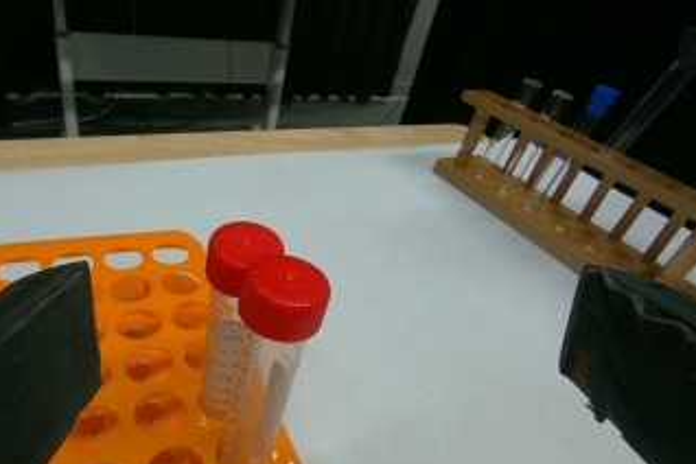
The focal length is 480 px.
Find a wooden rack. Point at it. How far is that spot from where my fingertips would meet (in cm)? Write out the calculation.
Where the fingertips would meet: pixel (328, 291), depth ≈ 11.2 cm
Wooden rack: pixel (576, 241), depth ≈ 39.3 cm
Ahead = object depth - fingertip depth = 39.3 - 11.2 = 28.1 cm
Right of the fingertips ≈ 23.4 cm
Down from the fingertips ≈ -2.4 cm
Straight-line distance = √(ahead² + right² + down²) = √(28.1² + 23.4² + (-2.4)²) = 36.6 cm
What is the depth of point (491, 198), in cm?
43.9
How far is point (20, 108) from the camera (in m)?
1.859
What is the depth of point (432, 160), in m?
0.521
